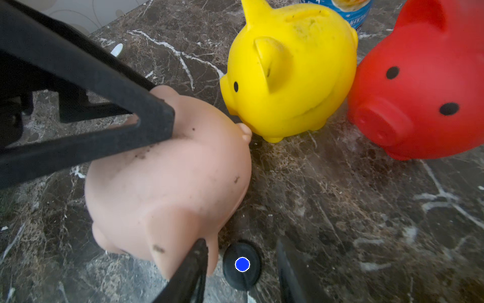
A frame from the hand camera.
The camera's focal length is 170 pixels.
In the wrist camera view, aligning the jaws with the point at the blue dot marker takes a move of 0 cm right and 6 cm down.
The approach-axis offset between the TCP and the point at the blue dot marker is 3 cm.
